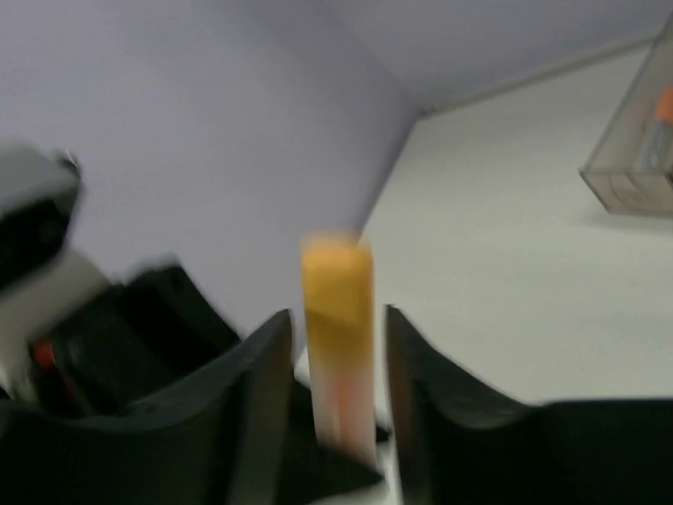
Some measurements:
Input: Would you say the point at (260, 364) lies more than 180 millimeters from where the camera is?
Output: Nope.
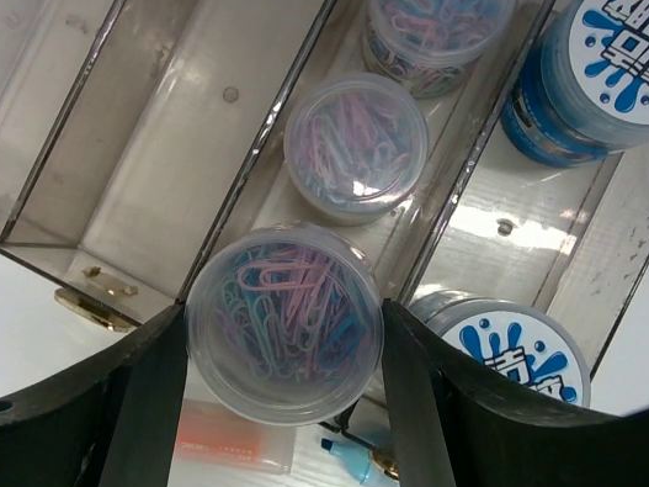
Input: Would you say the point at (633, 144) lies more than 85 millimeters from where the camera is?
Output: Yep.
